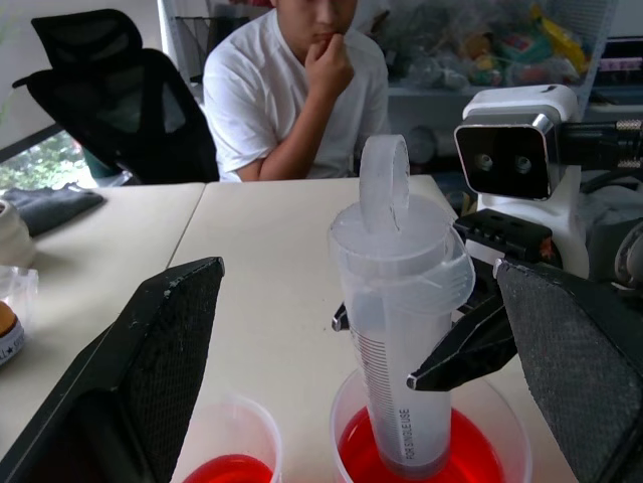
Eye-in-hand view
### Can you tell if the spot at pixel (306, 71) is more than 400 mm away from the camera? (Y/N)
Y

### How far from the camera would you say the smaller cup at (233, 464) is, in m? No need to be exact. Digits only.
0.23

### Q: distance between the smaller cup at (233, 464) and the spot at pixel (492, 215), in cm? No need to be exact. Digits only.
20

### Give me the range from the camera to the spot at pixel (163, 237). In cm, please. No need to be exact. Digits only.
53

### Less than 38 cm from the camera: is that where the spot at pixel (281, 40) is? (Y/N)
N

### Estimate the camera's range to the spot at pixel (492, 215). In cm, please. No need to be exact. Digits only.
20

